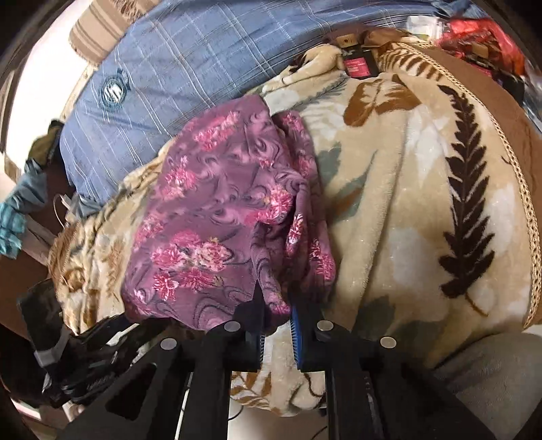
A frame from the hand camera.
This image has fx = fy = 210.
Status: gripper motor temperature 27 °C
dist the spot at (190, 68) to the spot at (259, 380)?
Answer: 22.3 inches
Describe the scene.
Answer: A black gripper reaches toward a bundled purple cloth with a pink floral pattern. The cloth lies on a beige fabric with brown leaf designs, and a blue striped fabric is behind it. More fabrics and a small red and black item are around the edges.
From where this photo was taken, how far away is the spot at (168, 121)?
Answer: 16.6 inches
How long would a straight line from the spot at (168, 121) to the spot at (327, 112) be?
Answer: 15.9 inches
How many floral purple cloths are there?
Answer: Just one.
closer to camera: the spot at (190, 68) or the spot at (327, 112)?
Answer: the spot at (327, 112)
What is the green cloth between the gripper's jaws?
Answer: It's purple, not green; a floral cloth.
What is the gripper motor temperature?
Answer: The gripper motor temperature is 27 °C.
